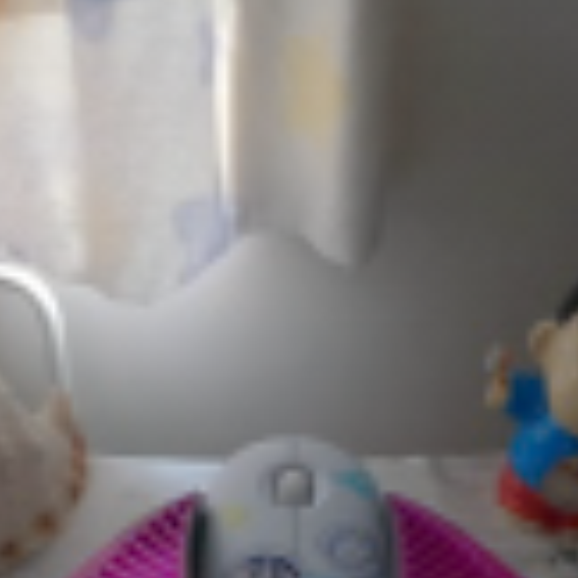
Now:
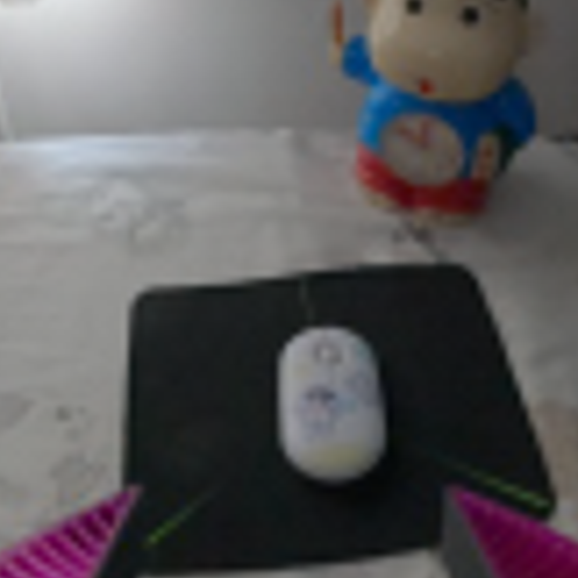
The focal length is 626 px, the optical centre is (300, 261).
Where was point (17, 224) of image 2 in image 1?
hidden
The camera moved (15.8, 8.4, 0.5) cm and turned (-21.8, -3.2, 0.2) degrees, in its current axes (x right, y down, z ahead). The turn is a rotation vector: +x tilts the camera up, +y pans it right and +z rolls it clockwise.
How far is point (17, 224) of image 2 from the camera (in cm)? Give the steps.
In image 1: hidden, so can't triangulate
Estimated depth ≈ 48.1 cm
